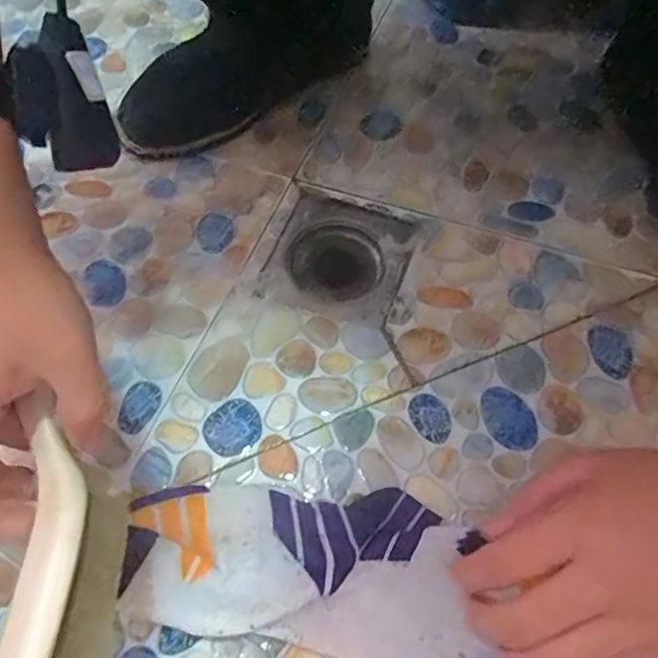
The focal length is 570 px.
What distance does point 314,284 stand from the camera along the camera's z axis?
42.6cm

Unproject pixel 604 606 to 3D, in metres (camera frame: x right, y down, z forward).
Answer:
(0.112, 0.112, 0.233)

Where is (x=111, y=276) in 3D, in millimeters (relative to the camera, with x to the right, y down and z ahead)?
(-160, -38, 422)

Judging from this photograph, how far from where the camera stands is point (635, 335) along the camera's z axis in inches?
15.72

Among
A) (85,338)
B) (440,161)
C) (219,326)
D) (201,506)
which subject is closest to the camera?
(85,338)

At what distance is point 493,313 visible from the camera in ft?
1.34

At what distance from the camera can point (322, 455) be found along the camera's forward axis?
35.3 cm

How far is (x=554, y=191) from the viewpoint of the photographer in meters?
0.47

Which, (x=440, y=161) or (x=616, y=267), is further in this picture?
(x=440, y=161)

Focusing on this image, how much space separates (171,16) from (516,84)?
1.160 ft

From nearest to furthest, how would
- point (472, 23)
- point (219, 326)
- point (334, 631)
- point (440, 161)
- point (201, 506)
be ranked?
point (334, 631), point (201, 506), point (219, 326), point (440, 161), point (472, 23)

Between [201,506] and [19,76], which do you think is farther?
[201,506]

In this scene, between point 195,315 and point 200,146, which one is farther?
point 200,146

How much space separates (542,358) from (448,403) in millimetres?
75

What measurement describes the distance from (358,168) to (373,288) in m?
0.12

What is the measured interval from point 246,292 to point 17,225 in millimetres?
175

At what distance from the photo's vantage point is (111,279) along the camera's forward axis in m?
0.42

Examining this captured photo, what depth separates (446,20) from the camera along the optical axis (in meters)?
0.57

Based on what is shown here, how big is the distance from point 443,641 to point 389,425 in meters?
0.12

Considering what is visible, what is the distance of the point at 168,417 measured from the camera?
1.210 feet

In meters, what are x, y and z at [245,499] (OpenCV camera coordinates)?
(-0.049, 0.100, 0.337)

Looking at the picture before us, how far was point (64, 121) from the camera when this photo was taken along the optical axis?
0.27 meters

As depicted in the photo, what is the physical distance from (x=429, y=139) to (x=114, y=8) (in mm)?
366
